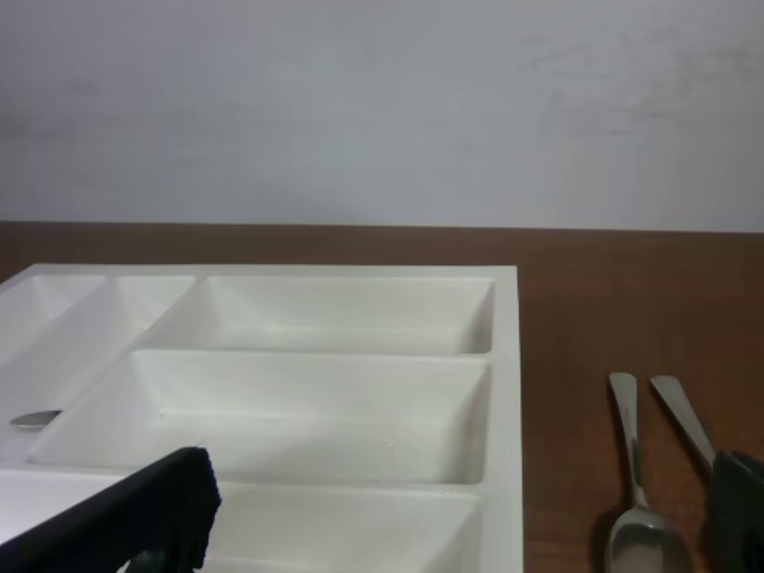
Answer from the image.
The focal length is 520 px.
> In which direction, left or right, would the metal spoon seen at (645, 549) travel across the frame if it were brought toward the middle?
Left.
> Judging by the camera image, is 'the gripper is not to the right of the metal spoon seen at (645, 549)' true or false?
True.
